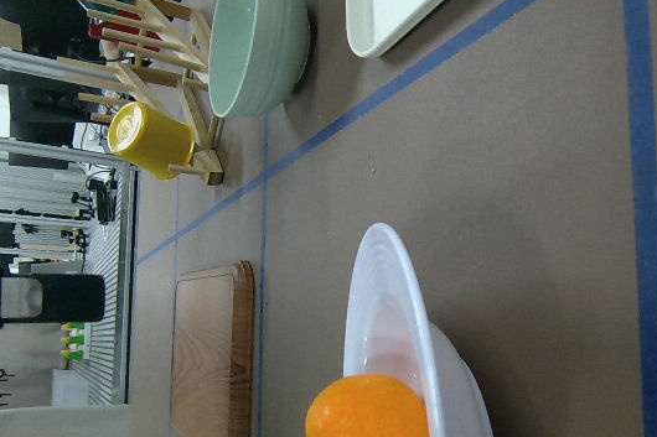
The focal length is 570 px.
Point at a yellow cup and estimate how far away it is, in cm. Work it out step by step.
Position in the image: (144, 136)
Edge pixels: (138, 165), (164, 114)
Size in the image = sqrt((164 - 138)^2 + (165 - 114)^2) = 57 px
Actual size ≈ 6.6 cm
Distance from the camera = focal length * actual size / size in the image = 570 * 6.6 / 57 = 66.0 cm
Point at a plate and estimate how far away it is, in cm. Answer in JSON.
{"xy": [392, 338], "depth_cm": 26.9}
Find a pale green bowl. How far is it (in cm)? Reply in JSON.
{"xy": [260, 25], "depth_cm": 41.1}
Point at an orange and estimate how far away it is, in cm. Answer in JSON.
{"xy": [367, 433], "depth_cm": 19.4}
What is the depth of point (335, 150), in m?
0.416
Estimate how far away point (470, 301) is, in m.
0.274
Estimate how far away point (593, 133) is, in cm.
22.0
